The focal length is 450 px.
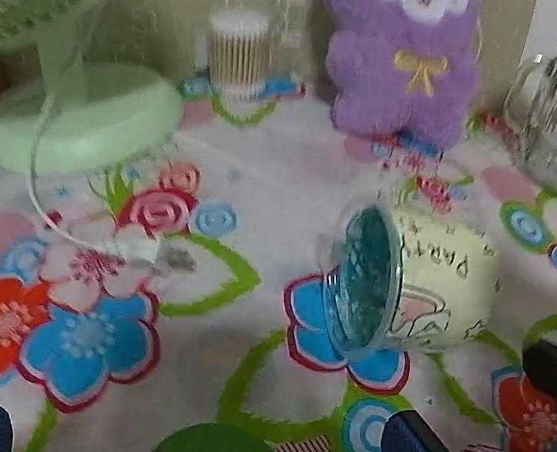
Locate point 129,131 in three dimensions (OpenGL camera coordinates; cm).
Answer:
(-11.2, 7.5, -32.5)

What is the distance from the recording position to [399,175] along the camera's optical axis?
34.1cm

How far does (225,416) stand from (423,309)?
0.100 meters

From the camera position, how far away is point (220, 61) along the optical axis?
1.268 ft

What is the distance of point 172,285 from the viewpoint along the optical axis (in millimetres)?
239

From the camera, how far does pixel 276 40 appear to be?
0.420m

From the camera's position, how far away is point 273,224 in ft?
0.932

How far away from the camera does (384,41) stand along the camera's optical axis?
325mm

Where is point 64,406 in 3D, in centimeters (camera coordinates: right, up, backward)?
(-9.9, -8.4, -17.8)

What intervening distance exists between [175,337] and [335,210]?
14.1cm

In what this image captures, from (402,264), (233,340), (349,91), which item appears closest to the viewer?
(402,264)

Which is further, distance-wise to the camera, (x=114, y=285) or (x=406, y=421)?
(x=114, y=285)

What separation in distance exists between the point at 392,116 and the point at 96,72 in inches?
10.62

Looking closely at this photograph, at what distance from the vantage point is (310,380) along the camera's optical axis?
0.207 m

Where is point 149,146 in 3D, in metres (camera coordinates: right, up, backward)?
(-0.098, 0.063, -0.334)

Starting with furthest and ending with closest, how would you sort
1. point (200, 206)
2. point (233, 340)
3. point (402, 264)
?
1. point (200, 206)
2. point (233, 340)
3. point (402, 264)

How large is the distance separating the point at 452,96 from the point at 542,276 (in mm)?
158

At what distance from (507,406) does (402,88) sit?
9.53 inches

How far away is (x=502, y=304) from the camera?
0.257m

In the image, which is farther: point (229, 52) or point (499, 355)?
point (229, 52)

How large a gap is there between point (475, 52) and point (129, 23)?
35.5cm

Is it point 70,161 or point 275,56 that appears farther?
point 275,56

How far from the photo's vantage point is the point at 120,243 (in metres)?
0.239
